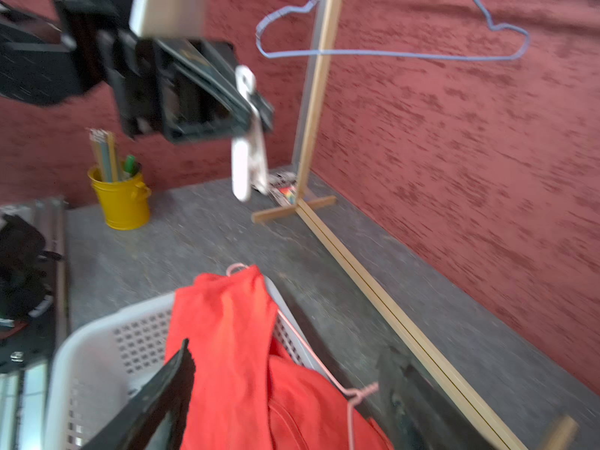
Let me check the distance from the point at (x=239, y=392) to the point at (x=326, y=329).
a: 22.8 centimetres b: 11.0 centimetres
=> a
Let me check the distance from the point at (x=363, y=288) to the point at (x=274, y=266).
a: 8.7 centimetres b: 19.1 centimetres
=> b
Let me check the distance from the point at (x=330, y=290) to the point at (x=210, y=218).
a: 57.9 centimetres b: 33.8 centimetres
=> b
Which of the two, the point at (x=239, y=392) or the point at (x=274, y=266), is further from the camera?
a: the point at (x=239, y=392) b: the point at (x=274, y=266)
=> b
For this image, determine the depth of the point at (x=210, y=218).
a: 62.8 centimetres b: 8.0 centimetres c: 31.6 centimetres d: 15.9 centimetres
=> a
What's the camera's distance to the point at (x=363, y=288)?
a: 115.1 centimetres b: 54.1 centimetres
=> b
